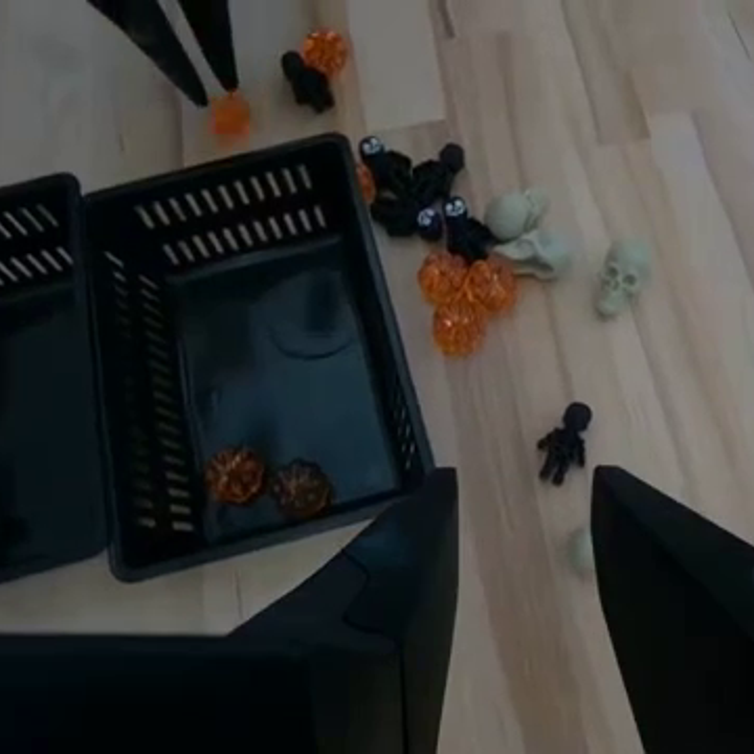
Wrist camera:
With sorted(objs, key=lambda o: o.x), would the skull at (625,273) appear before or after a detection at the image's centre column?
After.
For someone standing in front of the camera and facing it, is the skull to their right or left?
Left.
